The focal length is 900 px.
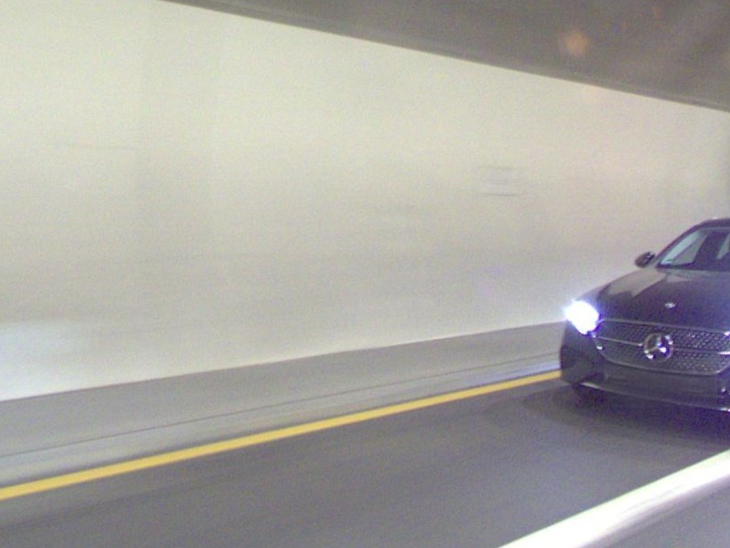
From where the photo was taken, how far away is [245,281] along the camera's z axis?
8.01 metres

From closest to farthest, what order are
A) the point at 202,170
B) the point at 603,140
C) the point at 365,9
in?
1. the point at 202,170
2. the point at 365,9
3. the point at 603,140

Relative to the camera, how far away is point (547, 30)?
36.9ft

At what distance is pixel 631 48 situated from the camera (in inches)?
504

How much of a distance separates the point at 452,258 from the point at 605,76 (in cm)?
396

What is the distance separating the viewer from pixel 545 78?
1159 cm

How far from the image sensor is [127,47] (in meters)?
6.97

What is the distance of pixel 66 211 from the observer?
22.0ft

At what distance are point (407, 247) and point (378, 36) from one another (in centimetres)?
217

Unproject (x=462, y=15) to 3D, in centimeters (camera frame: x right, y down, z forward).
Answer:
(103, -269, 991)

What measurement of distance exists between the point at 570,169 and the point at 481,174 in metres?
2.04

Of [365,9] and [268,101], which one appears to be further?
[365,9]

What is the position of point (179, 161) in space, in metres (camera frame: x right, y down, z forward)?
(-1.58, -0.92, 7.56)

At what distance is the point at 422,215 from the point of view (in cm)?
1006

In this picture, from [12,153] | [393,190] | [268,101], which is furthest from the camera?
[393,190]

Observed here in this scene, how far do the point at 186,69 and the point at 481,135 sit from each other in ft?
14.5

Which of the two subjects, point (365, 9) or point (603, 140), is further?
point (603, 140)

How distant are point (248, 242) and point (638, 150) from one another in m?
7.68

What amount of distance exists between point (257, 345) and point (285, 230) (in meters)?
1.15

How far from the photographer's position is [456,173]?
10.6 metres

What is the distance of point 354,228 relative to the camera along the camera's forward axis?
925 centimetres

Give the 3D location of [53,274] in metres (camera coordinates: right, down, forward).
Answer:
(-2.34, 0.02, 6.57)

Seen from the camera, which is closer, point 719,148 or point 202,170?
point 202,170
